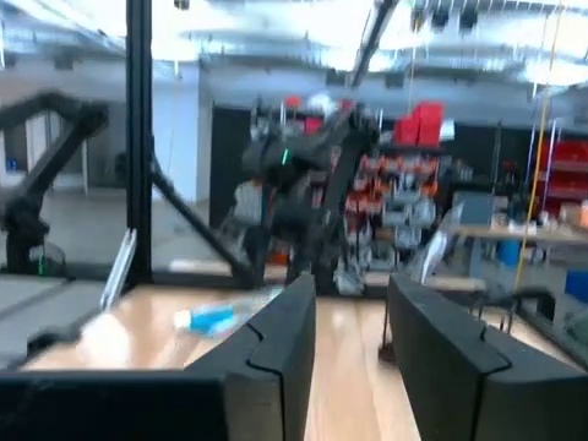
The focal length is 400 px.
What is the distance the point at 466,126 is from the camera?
4.45 m

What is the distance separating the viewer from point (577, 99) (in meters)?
4.39

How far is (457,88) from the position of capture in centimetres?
452.2

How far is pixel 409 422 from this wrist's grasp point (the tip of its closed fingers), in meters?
0.37

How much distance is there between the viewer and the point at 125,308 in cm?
67.8

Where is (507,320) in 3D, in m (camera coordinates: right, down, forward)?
(0.389, 0.182, 0.695)

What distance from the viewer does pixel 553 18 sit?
3757 mm

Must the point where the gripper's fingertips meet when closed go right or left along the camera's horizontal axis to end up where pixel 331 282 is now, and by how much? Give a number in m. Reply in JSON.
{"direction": "right", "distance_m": 0.059}

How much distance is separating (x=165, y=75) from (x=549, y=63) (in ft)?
14.31

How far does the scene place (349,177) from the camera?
0.80 meters

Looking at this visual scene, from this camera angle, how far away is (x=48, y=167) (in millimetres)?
783

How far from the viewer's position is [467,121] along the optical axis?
14.952 ft

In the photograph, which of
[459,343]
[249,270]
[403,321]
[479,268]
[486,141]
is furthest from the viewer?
[486,141]

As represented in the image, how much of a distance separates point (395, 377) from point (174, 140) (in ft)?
15.23

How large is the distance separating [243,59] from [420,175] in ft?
10.37

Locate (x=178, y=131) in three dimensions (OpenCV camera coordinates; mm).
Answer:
(-1354, -1044, 4706)

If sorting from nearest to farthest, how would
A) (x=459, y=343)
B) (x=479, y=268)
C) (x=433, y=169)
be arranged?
1. (x=459, y=343)
2. (x=433, y=169)
3. (x=479, y=268)

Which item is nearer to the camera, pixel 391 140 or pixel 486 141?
pixel 391 140

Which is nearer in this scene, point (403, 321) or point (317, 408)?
point (403, 321)

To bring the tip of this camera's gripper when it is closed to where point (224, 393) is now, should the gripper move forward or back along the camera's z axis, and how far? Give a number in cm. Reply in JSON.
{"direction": "back", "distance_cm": 7.4}

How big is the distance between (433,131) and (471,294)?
162.3cm

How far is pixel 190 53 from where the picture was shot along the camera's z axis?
459.1cm

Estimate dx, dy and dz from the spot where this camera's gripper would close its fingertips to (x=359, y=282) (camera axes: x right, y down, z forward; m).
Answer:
(0.117, 0.105, 0.677)

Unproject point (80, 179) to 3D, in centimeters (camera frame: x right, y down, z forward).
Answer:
(-269.9, -51.9, 510.0)

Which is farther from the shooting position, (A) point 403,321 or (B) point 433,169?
(B) point 433,169

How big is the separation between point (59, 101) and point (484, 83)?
15.643ft

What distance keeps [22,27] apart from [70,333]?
17.618 feet
